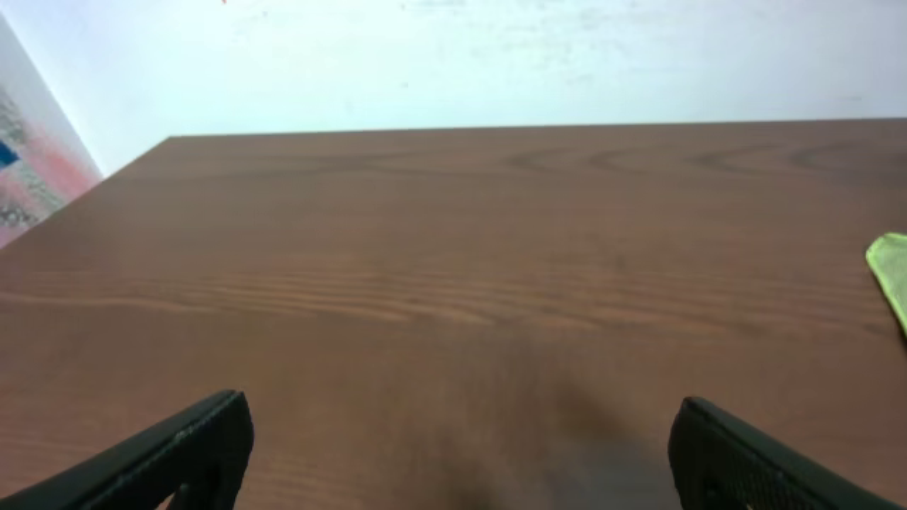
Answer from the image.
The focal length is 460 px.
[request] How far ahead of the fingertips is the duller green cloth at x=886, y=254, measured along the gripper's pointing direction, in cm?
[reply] 24.1
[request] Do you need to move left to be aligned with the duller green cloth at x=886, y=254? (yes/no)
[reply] No.
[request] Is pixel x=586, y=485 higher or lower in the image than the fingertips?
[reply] Lower.
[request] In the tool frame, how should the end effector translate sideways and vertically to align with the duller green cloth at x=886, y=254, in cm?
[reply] right 32.5, then down 7.9
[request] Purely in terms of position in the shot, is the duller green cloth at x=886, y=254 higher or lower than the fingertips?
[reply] Higher.
